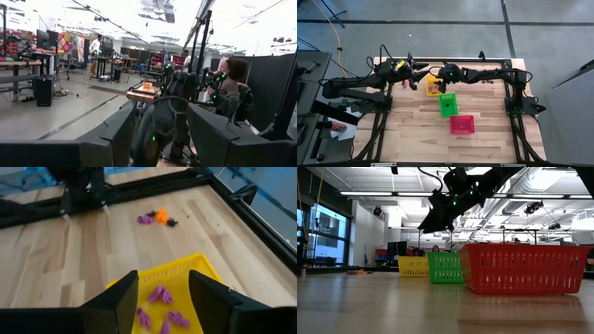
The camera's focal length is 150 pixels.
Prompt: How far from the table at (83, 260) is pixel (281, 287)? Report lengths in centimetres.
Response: 36.8

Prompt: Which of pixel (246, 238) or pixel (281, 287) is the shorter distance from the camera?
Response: pixel (281, 287)

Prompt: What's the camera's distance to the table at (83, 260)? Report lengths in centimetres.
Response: 31.5

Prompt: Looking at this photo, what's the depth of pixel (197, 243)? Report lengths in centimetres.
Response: 31.5

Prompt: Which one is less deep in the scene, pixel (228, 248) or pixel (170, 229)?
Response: pixel (228, 248)

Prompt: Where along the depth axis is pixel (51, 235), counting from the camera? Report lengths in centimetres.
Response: 36.9

